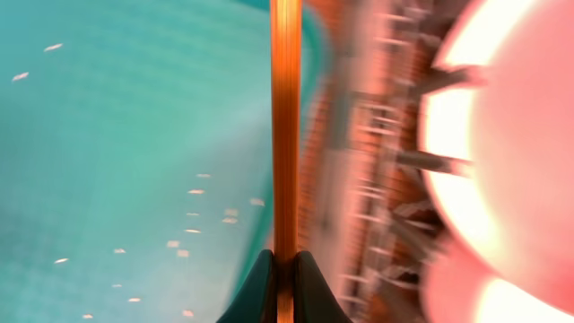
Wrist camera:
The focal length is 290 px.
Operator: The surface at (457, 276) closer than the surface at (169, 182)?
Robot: Yes.
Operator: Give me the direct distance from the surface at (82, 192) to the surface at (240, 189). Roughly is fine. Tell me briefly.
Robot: Approximately 14 centimetres.
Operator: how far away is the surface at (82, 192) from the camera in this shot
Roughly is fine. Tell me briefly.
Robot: Maybe 25 centimetres.
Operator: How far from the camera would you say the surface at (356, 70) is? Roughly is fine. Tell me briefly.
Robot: The camera is 23 centimetres from the surface at (356, 70).
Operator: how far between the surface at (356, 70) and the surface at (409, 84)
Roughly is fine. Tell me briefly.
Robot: I'd say 4 centimetres.
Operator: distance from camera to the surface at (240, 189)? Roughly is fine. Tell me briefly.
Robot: Maybe 25 centimetres.
